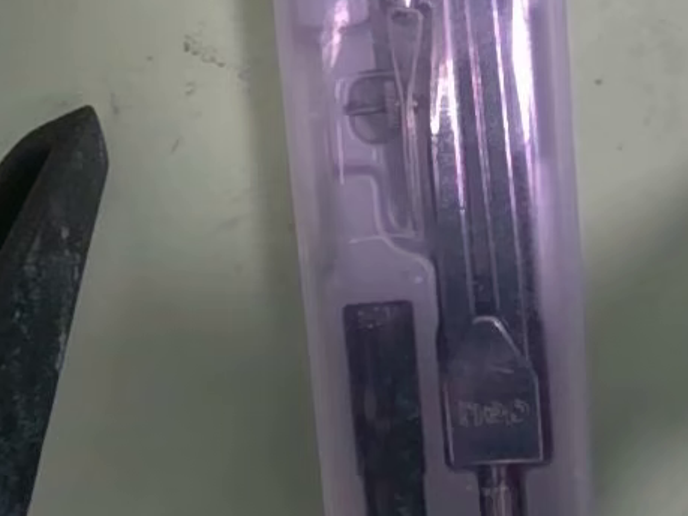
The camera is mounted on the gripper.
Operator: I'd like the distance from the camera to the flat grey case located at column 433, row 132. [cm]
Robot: 12.0 centimetres.
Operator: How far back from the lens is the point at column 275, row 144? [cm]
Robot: 13.3 centimetres.
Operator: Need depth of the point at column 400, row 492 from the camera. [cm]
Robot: 12.8 centimetres.
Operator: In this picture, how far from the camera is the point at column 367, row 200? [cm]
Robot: 12.2 centimetres.
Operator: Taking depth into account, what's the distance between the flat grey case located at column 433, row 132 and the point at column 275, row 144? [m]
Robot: 0.025 metres.
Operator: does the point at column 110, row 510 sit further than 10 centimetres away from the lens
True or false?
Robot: True.
